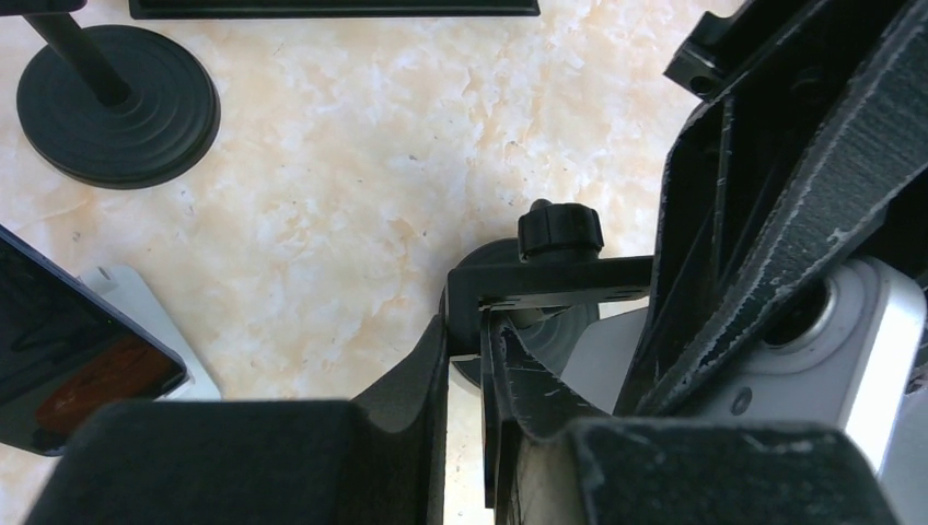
(1) Do you know how far the fingertips are from the dark phone near 82,360? (Unit: cm) No need to be exact. Tell me briefly.
Solution: Around 18 cm, I'd say.
